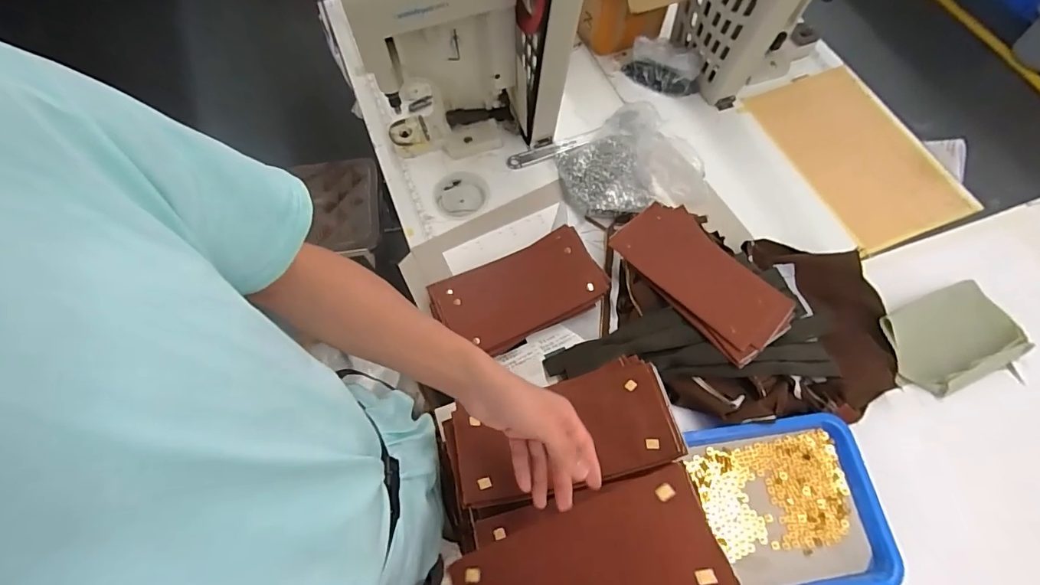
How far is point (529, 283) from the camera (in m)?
0.744
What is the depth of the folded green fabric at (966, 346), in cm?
71.8
